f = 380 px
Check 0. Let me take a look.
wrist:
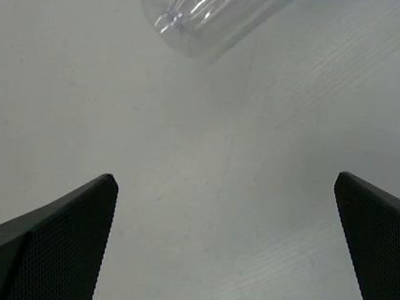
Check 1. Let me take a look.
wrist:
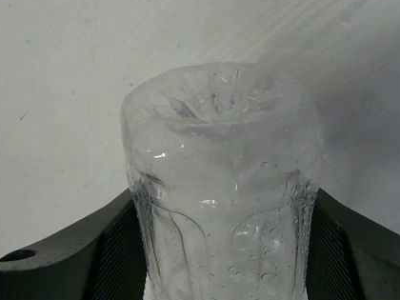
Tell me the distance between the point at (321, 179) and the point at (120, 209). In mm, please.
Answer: Approx. 100 millimetres.
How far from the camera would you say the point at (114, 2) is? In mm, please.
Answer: Approx. 189 millimetres.
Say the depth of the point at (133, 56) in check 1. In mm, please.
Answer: Approx. 195 millimetres.
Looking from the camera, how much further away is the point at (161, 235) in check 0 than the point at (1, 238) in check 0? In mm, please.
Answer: Approx. 271 millimetres.
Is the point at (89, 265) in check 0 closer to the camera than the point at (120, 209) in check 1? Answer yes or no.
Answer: No.
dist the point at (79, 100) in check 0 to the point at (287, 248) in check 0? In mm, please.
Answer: Approx. 241 millimetres.
